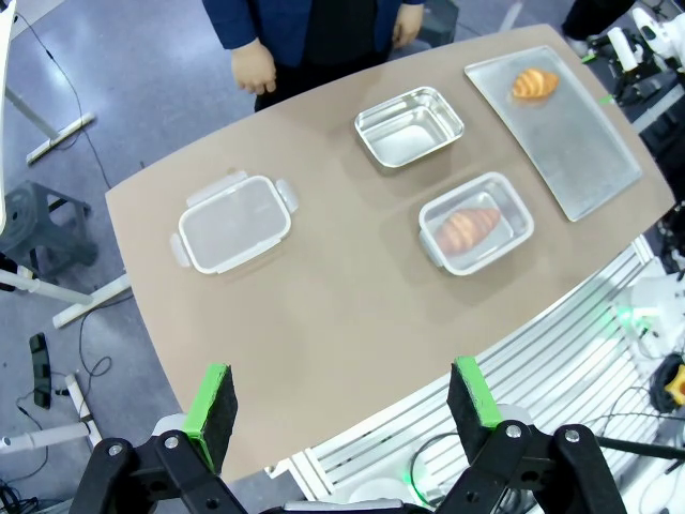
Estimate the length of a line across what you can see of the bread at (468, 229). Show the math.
Actual size ≈ 6.6 cm
Opposite edges: (455, 212), (479, 242)
Apparent size = √((479 − 455)² + (242 − 212)²) = 38 px
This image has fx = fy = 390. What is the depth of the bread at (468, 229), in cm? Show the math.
Depth = focal length × actual size ÷ apparent size = 390 × 6.6 ÷ 38 = 67.7 cm
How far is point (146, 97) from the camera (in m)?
1.727
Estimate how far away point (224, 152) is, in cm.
69.8
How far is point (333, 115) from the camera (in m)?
0.723
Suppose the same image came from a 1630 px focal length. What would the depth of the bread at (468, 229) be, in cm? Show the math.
Depth = focal length × actual size ÷ apparent size = 1630 × 6.6 ÷ 38 = 283.1 cm
